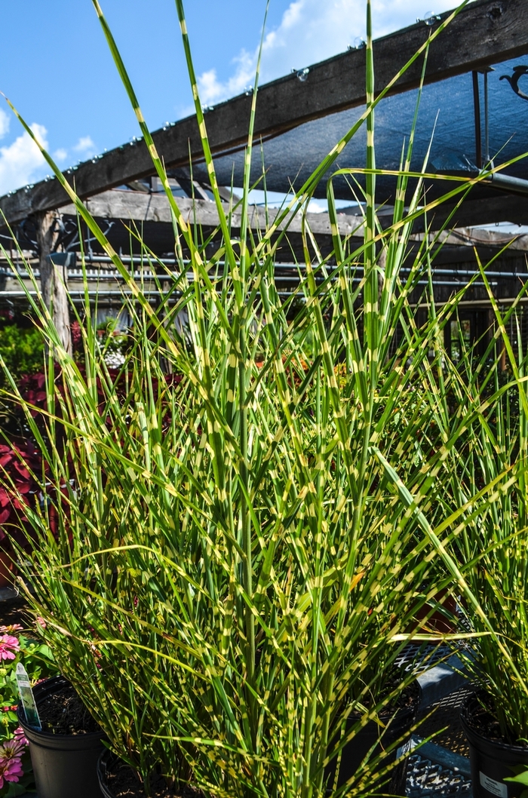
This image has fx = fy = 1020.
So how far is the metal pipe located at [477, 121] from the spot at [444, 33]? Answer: about 1.01 m
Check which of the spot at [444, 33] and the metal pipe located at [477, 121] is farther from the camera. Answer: the metal pipe located at [477, 121]
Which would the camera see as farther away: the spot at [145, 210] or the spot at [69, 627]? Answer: the spot at [145, 210]
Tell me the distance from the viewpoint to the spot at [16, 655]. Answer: about 3.38 m
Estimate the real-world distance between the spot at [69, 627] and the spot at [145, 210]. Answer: about 4.61 m
